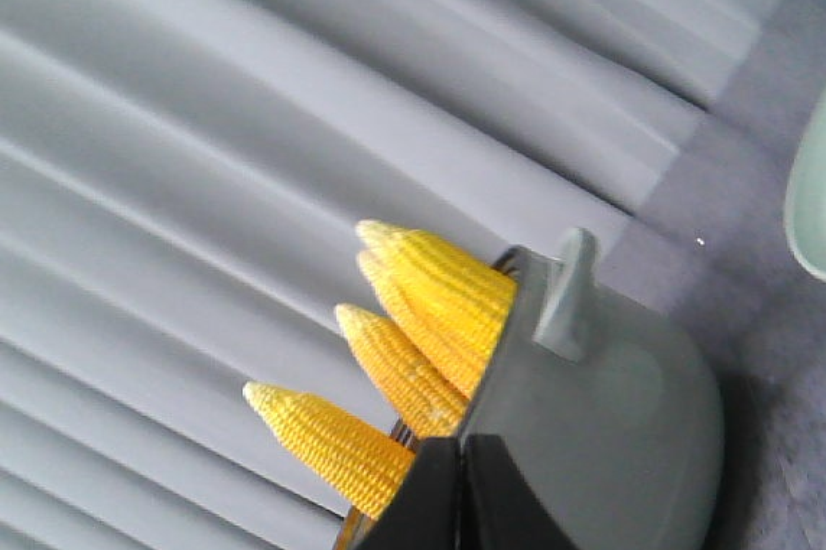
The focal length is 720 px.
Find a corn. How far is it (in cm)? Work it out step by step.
Location: (354, 455)
Endpoints: (304, 462), (340, 408)
Size in pixels = sqrt((340 - 304)^2 + (462 - 408)^2) = 65 px
True size ≈ 4.1 cm
Depth = focal length * true size / size in pixels = 720 * 4.1 / 65 = 45.4 cm
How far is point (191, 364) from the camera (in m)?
0.946
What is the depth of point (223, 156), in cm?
78.8
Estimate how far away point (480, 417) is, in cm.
30.6
